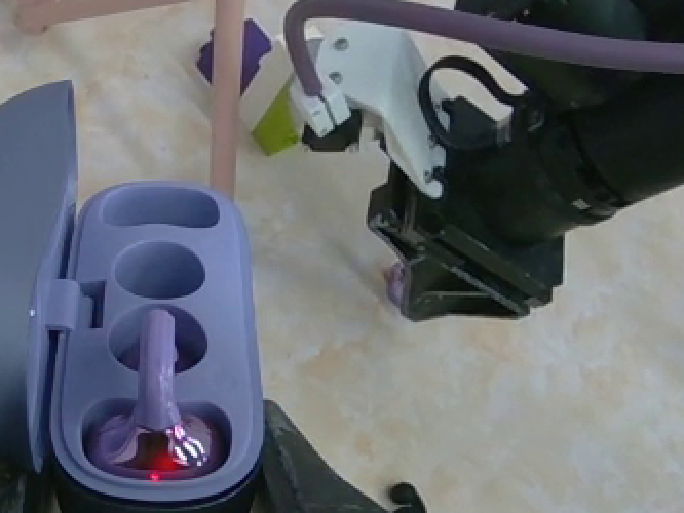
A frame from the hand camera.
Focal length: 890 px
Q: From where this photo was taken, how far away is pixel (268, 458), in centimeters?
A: 11.1 centimeters
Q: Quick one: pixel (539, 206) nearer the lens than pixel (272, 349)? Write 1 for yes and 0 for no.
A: 1
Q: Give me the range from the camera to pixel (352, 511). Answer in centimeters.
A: 9.5 centimeters
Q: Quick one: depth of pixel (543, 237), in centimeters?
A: 42.1 centimeters
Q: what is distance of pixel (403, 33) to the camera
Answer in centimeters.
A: 40.3 centimeters
